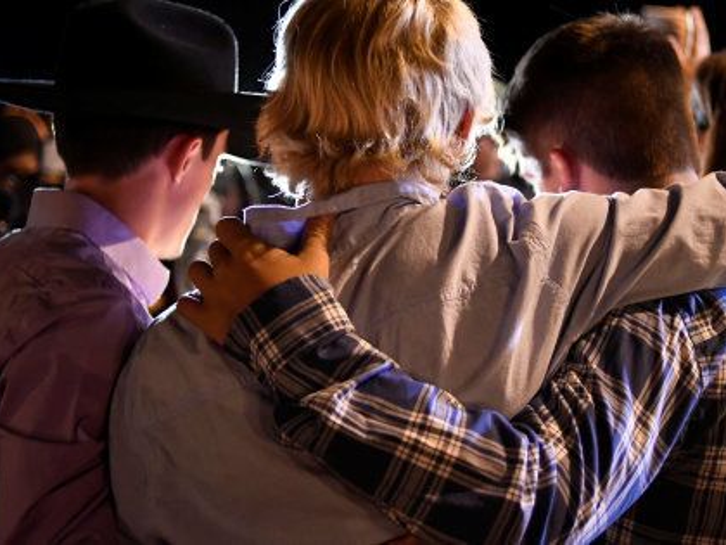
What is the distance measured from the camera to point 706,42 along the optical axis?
123 inches

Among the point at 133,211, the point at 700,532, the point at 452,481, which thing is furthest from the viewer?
the point at 133,211

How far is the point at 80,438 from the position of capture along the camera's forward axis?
166 cm

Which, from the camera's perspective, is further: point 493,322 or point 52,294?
point 52,294

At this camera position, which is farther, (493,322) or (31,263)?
(31,263)

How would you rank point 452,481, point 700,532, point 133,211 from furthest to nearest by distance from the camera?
1. point 133,211
2. point 700,532
3. point 452,481

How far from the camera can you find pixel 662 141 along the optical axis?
1909mm

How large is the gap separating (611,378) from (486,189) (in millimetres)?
302

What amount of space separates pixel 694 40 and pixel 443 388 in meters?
2.02

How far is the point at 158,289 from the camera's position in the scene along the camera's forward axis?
6.74 feet

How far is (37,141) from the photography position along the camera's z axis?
5.94 meters

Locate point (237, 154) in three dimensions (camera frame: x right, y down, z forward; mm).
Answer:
(-230, -216, 2142)

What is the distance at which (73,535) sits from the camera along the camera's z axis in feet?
5.43

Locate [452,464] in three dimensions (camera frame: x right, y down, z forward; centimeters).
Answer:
(10, 22, 132)

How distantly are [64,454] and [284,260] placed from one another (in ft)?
1.58

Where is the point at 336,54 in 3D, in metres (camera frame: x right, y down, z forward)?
(-0.03, -0.28, 1.48)

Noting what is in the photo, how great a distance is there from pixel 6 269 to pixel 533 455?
3.08ft

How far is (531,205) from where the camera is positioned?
4.82ft

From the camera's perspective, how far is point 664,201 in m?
1.48

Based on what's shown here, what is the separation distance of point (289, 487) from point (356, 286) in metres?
0.26

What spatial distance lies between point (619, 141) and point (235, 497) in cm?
90

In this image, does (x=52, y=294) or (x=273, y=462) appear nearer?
(x=273, y=462)

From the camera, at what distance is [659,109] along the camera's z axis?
1.93 m
